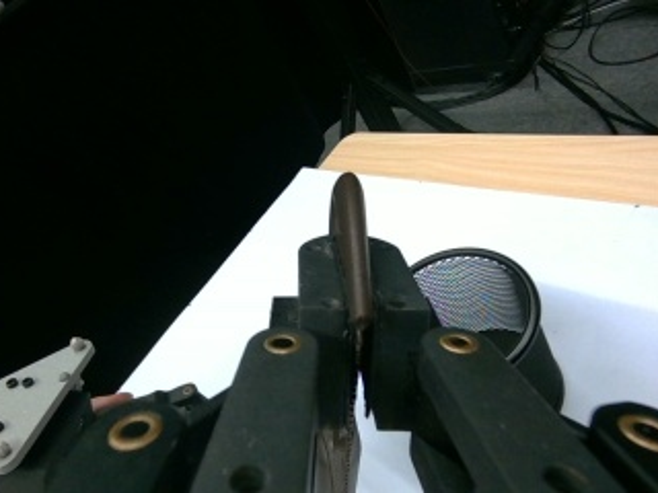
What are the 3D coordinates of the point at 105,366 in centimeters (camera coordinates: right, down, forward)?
(-59.6, 32.1, 116.0)

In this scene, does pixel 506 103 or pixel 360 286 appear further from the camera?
pixel 506 103

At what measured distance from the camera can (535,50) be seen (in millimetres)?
1566

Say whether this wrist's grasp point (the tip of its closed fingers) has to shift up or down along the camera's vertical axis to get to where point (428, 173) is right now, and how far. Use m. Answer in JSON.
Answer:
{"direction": "up", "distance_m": 0.091}

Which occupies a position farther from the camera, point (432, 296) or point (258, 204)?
point (258, 204)

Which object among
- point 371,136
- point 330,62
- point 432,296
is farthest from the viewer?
point 330,62

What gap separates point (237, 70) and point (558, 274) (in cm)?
123.8

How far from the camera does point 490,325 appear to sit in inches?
12.83

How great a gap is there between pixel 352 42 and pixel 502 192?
1.168 m

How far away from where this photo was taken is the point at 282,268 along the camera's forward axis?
0.509 m

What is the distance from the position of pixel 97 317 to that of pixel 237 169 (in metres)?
0.595

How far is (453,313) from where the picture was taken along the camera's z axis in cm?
31.3

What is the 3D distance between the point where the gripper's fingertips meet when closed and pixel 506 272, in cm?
17.5

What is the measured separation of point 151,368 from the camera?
50.9cm

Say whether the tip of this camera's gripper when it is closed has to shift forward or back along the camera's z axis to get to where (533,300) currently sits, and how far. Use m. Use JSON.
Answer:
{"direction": "forward", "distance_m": 0.117}

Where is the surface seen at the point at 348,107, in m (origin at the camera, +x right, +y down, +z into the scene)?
(0.065, -0.481, 1.552)

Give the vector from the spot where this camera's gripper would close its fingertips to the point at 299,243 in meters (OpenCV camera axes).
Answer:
(-0.039, -0.010, 0.412)

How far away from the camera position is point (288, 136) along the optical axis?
5.100 ft

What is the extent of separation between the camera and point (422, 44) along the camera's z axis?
1583 millimetres

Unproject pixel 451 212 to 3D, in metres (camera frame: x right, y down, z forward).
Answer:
(0.117, -0.033, 0.437)

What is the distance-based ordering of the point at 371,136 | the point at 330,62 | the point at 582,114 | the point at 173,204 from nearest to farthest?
the point at 371,136 < the point at 173,204 < the point at 582,114 < the point at 330,62

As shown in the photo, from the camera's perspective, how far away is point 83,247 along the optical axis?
3.533 feet

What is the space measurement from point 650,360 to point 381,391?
0.891 ft

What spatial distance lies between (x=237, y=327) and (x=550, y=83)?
144.7cm

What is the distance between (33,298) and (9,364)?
158 millimetres

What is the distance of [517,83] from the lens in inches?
61.85

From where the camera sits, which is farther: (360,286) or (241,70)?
(241,70)
